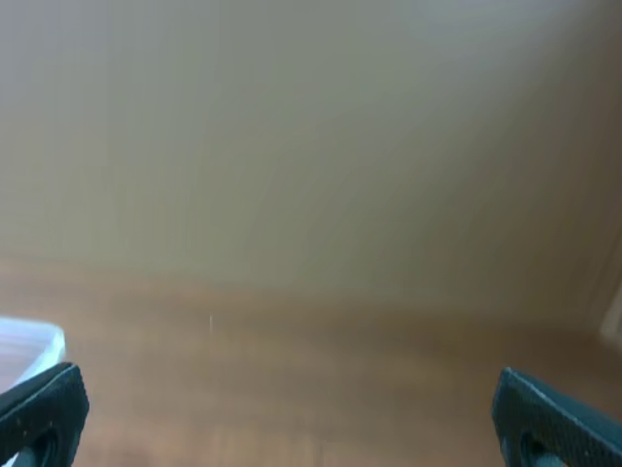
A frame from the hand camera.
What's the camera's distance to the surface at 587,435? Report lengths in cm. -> 6.9 cm.
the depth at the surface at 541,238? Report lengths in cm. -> 65.1 cm.
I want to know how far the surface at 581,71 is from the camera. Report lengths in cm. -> 57.9 cm.
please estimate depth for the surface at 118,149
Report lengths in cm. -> 57.4 cm.
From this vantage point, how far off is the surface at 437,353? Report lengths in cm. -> 55.8 cm.
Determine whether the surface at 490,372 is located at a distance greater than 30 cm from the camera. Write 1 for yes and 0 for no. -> 1
